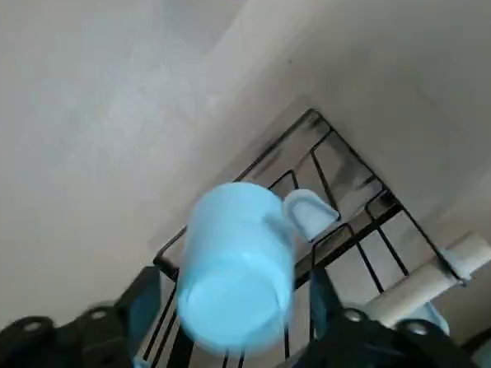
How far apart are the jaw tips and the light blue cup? 0.016 m
